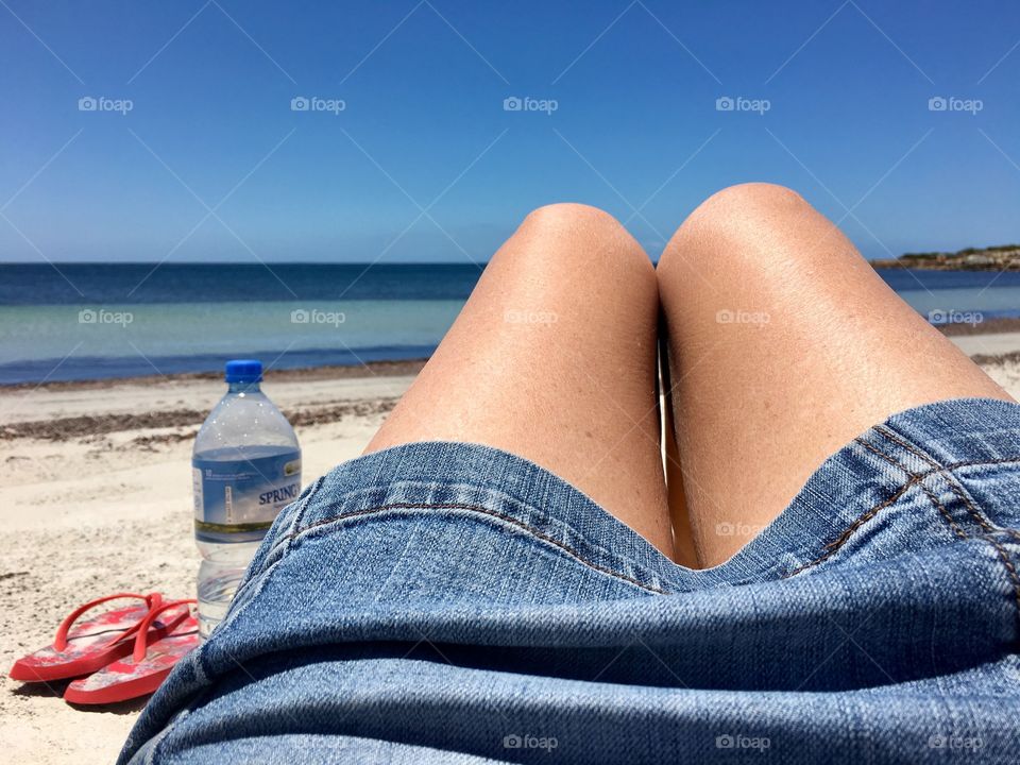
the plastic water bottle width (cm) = 10
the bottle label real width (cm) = 7
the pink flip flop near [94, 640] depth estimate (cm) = 94
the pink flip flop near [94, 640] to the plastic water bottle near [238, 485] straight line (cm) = 19
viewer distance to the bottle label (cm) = 95
